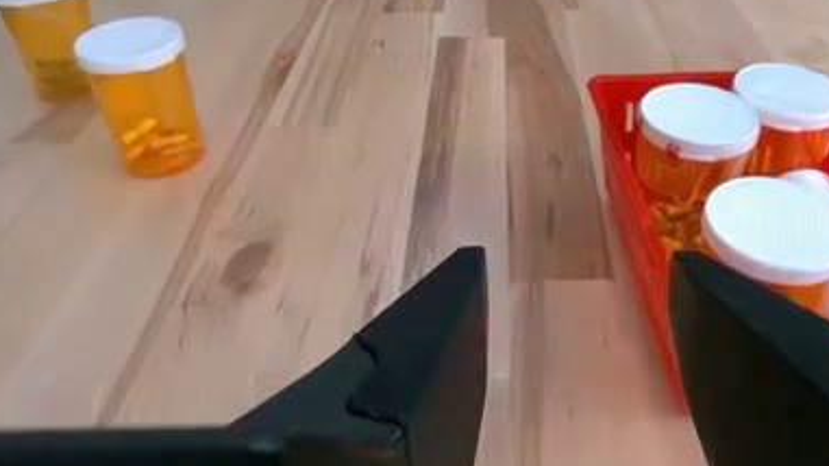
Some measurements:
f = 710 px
Question: After a vertical flip of this frame, where would the pill bottle located at (x=129, y=53) appear: left or right?
Answer: left

Question: If the pill bottle located at (x=129, y=53) started tipping sideways toward the white cap located at (x=797, y=96), which side of the pill bottle located at (x=129, y=53), left or right as the camera sees it, would need a brace?
Answer: right

Question: If the camera pans left, does the white cap located at (x=797, y=96) leave the frame later or earlier than whatever is at the centre right now?
Answer: earlier

